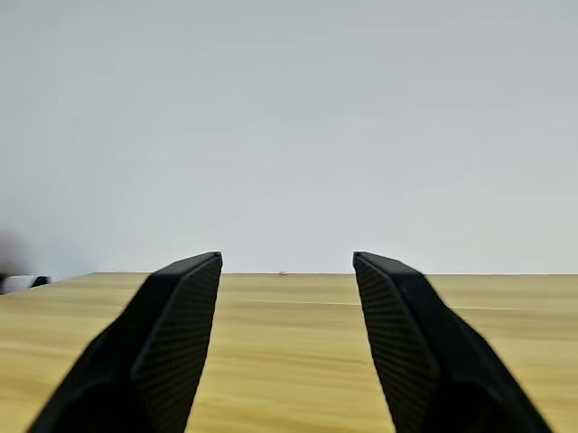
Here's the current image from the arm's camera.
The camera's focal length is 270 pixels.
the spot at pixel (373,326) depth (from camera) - 0.086 m
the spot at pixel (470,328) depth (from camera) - 0.060 m
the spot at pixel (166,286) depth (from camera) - 0.069 m
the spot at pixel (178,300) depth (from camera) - 0.068 m
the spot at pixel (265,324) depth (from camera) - 0.450 m
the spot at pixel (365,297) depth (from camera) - 0.093 m
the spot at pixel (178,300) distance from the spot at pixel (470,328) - 0.068 m
